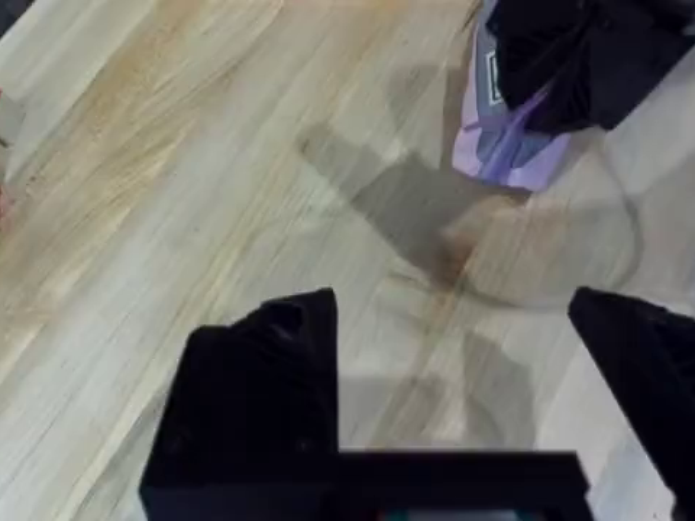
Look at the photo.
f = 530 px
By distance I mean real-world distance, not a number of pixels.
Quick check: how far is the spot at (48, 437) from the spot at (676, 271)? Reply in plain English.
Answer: They're about 439 mm apart.
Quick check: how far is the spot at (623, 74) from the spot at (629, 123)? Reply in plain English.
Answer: They're about 177 mm apart.
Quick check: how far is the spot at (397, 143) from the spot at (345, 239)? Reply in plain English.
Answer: They're about 86 mm apart.
